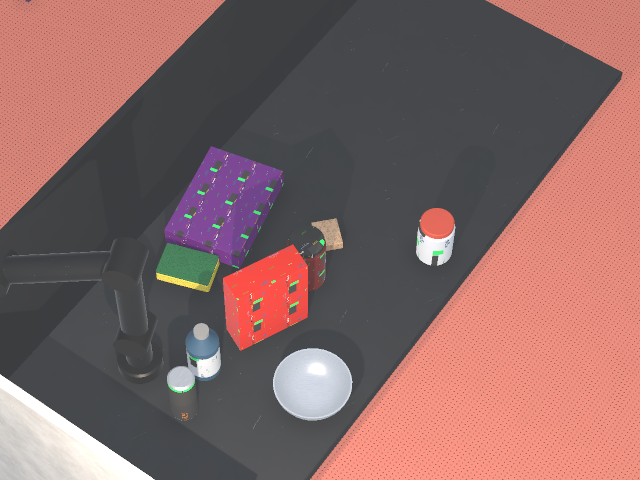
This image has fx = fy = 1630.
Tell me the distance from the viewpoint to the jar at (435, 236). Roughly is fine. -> 3.3 meters
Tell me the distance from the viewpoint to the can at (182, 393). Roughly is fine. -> 3.1 meters
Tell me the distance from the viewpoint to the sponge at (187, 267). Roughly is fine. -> 3.3 meters
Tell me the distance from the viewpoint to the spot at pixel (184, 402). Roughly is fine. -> 3.1 meters
